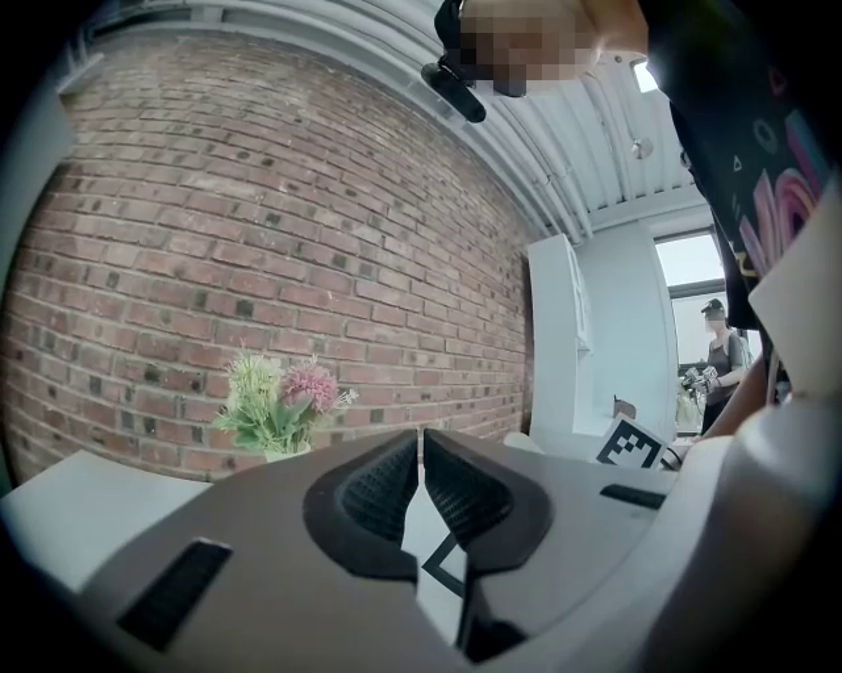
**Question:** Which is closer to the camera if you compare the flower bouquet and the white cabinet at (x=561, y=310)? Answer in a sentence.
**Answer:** The flower bouquet sits closer.

